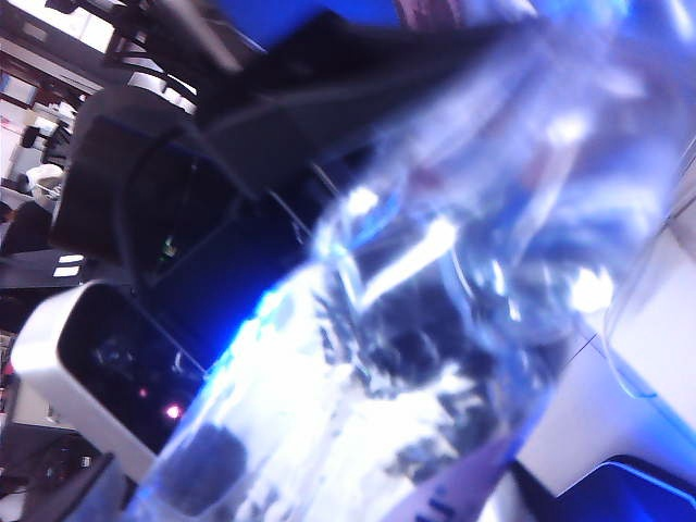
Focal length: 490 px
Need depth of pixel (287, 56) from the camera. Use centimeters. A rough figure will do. Pixel (287, 56) sits about 14cm away.
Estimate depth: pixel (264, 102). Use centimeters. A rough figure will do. Depth: 14cm.
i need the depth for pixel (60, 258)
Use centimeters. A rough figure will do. Estimated at 39cm.
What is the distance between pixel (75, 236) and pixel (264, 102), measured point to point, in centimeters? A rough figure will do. 11cm or so.
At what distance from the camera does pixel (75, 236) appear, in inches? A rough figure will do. Approximately 8in.
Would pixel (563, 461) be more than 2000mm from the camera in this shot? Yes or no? No
